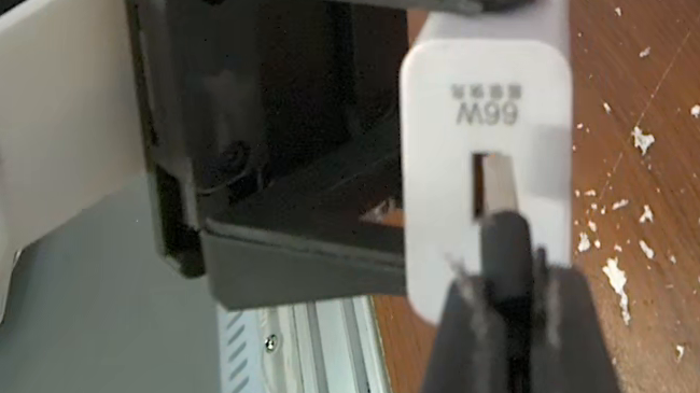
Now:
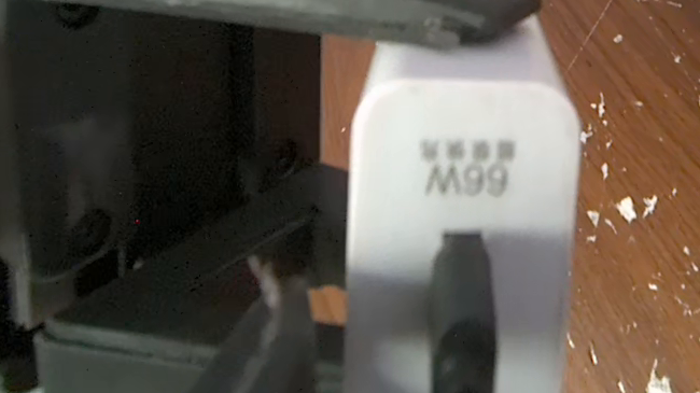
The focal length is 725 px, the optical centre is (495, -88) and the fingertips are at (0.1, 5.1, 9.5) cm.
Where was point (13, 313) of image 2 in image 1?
[185, 217]
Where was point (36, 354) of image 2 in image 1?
[202, 246]
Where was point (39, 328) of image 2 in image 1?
[203, 228]
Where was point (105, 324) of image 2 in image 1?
[248, 224]
